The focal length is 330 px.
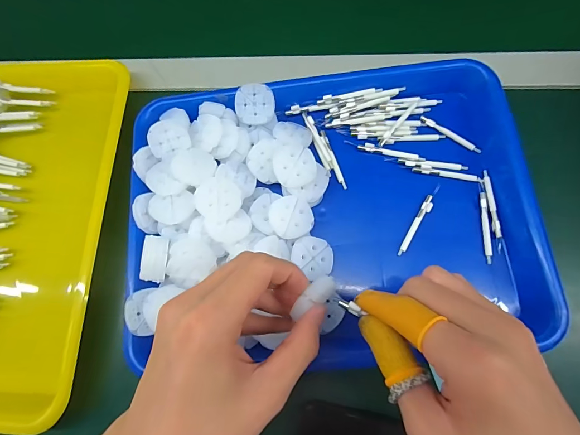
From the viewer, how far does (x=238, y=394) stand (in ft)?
0.545

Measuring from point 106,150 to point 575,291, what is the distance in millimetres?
421

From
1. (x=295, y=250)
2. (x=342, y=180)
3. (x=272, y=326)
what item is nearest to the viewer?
(x=272, y=326)

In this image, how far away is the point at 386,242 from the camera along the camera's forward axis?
28.2cm

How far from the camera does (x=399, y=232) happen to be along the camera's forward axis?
282 mm

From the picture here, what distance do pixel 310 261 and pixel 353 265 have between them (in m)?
0.039

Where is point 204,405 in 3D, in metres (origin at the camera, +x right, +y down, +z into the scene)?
(-0.040, 0.088, 0.157)

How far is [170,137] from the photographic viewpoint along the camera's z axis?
0.289m

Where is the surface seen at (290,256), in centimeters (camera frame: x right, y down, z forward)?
(0.1, 3.1, 26.8)

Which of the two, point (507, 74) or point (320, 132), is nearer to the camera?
point (320, 132)

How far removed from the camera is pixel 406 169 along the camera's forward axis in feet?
0.962

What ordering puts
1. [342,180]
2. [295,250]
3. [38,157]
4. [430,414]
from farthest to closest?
1. [38,157]
2. [342,180]
3. [295,250]
4. [430,414]

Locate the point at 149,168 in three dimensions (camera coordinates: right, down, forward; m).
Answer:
(-0.121, -0.043, 0.288)

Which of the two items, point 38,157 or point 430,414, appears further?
point 38,157

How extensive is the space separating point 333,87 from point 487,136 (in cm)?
14.2

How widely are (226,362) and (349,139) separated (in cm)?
22.0

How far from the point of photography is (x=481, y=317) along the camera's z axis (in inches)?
6.47

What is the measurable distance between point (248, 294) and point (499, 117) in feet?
0.860

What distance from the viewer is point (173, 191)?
276mm

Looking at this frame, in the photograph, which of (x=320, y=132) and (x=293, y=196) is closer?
(x=293, y=196)

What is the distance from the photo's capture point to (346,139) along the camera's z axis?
306 mm

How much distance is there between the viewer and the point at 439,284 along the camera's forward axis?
191 mm

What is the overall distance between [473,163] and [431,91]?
0.254 ft
